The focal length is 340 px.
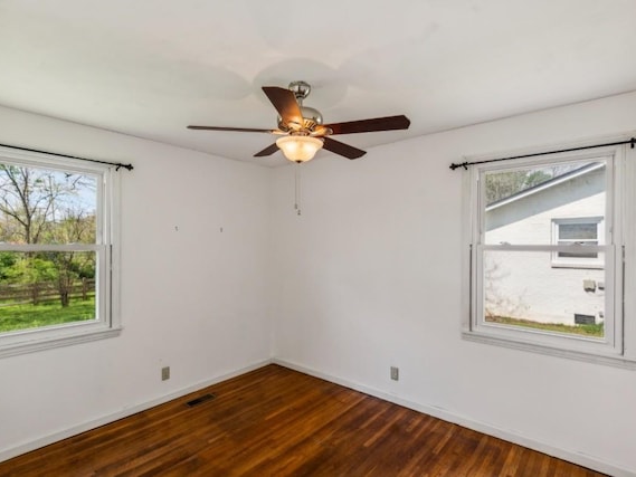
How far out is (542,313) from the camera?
8.78 ft

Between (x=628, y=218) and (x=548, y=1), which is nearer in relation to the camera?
(x=548, y=1)

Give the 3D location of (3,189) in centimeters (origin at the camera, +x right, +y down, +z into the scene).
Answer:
(-235, -37, 253)

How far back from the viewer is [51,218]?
9.00 ft

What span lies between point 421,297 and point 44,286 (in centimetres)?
319

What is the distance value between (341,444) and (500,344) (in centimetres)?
147

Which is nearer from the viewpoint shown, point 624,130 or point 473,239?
point 624,130

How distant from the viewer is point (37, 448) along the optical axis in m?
2.52

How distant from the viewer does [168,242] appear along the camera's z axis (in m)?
3.38

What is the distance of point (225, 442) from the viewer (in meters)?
2.65

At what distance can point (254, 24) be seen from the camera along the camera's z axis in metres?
1.54

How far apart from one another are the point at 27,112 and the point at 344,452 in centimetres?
347

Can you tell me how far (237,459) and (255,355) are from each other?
70.2 inches

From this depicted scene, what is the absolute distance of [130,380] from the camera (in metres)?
3.08

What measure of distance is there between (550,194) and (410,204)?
108 centimetres

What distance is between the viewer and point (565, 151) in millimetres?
2492

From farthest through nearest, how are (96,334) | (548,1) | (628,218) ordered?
(96,334)
(628,218)
(548,1)

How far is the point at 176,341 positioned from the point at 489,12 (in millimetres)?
3535

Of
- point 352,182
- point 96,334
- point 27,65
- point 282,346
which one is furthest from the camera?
point 282,346

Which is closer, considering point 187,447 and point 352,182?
point 187,447

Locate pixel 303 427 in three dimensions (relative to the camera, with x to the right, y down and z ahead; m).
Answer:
(-0.12, 1.59, 2.88)

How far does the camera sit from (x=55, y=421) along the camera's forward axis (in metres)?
2.63

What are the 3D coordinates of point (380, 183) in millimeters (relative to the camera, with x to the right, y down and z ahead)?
(625, -549, 3443)
